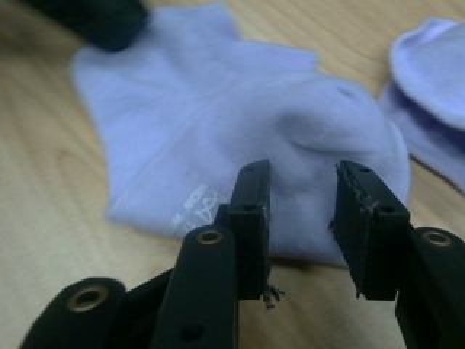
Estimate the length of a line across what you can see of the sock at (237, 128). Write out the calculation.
Real size ≈ 12.5 cm
Opposite edges: (82, 98), (408, 161)
Apparent size = √((408 - 82)² + (161 - 98)²) = 332 px
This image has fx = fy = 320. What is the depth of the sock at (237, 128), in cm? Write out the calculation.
Distance from the camera = focal length × real size / apparent size = 320 × 12.5 / 332 = 12.0 cm
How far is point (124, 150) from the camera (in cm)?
11.8
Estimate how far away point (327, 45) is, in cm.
15.0
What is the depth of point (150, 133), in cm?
12.1
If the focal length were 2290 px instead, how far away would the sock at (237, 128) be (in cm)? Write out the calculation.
Distance from the camera = focal length × real size / apparent size = 2290 × 12.5 / 332 = 86.2 cm
